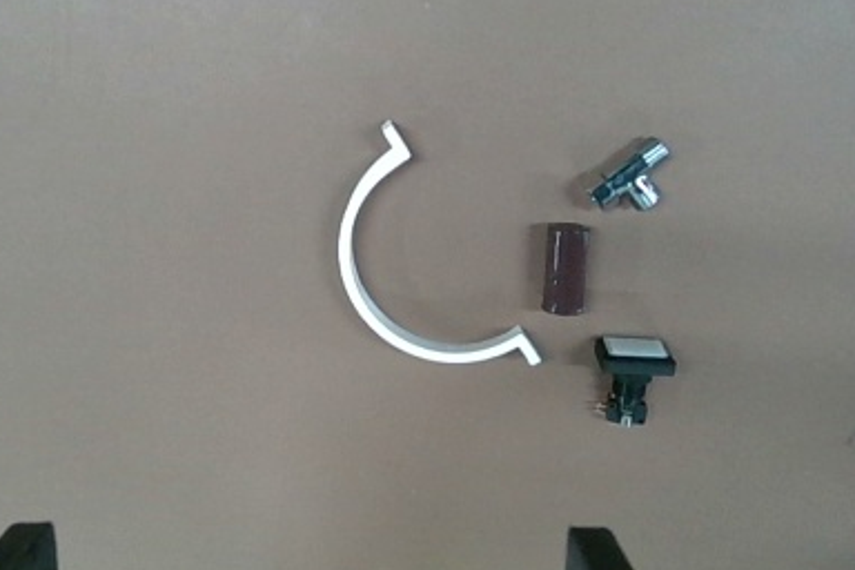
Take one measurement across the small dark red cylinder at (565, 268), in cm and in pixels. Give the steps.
True size ≈ 6.4 cm
Opposite edges: (562, 315), (568, 224)
Apparent size = √((568 - 562)² + (315 - 224)²) = 91 px
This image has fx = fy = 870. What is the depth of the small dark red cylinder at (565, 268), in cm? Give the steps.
Depth = focal length · true size / apparent size = 870 · 6.4 / 91 = 61.2 cm
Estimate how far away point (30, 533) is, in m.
0.143
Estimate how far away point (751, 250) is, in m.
0.607
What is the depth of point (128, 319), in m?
0.650
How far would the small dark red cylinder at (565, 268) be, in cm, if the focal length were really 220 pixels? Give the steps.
Depth = focal length · true size / apparent size = 220 · 6.4 / 91 = 15.5 cm
